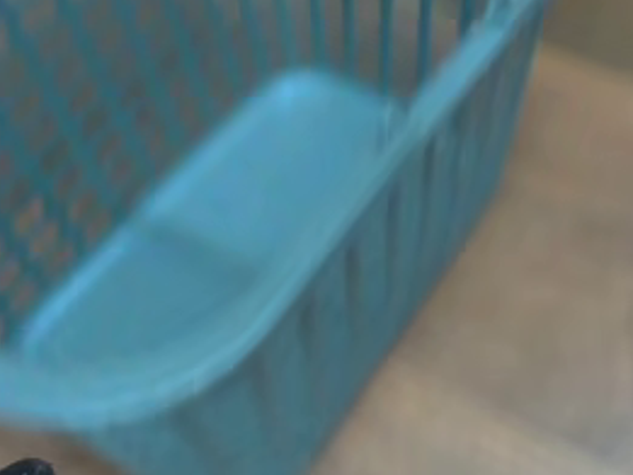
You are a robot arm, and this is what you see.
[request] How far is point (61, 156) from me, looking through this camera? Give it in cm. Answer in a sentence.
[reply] The distance between the lens and point (61, 156) is 55.9 cm.
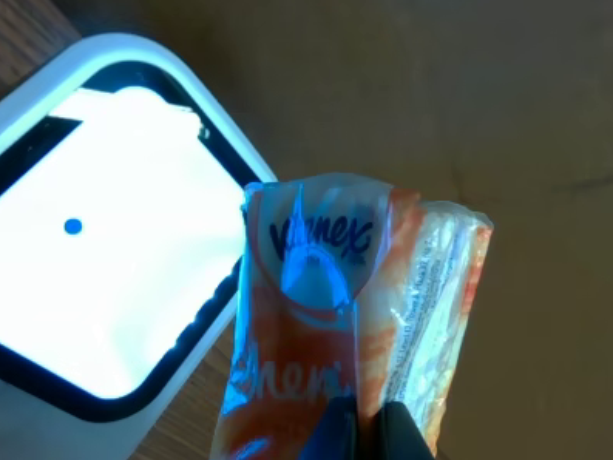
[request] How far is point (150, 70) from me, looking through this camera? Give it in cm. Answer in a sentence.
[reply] The distance between the lens and point (150, 70) is 14.5 cm.
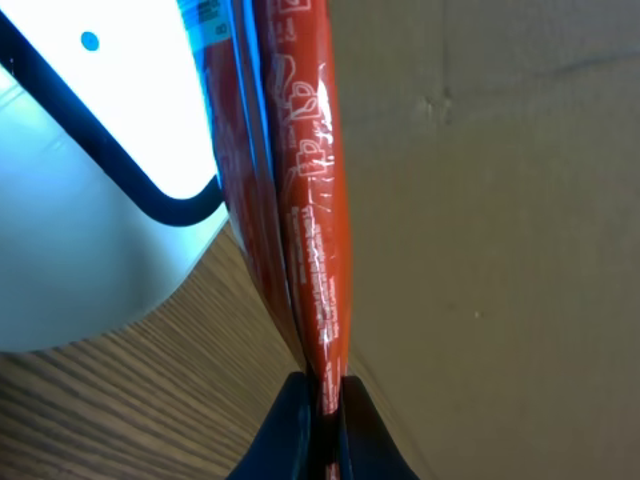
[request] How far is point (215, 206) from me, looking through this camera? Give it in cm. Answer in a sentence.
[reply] The distance between the lens and point (215, 206) is 11.0 cm.
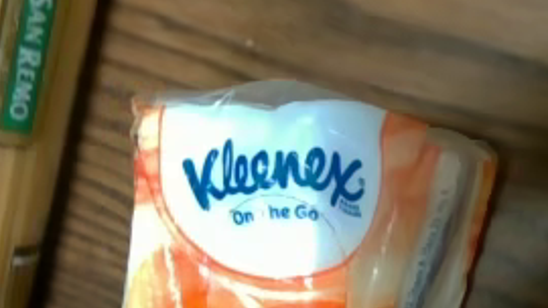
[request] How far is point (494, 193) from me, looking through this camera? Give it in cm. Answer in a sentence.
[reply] The distance between the lens and point (494, 193) is 10.1 cm.
